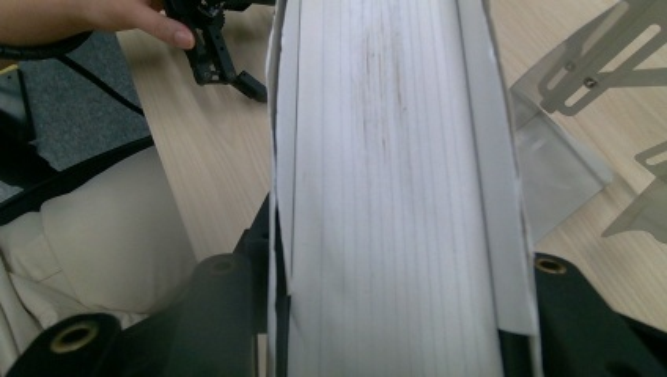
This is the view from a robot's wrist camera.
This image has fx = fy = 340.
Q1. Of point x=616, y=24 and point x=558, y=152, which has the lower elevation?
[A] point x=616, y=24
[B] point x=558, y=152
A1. [B] point x=558, y=152

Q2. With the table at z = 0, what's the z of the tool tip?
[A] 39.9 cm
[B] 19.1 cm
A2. [B] 19.1 cm

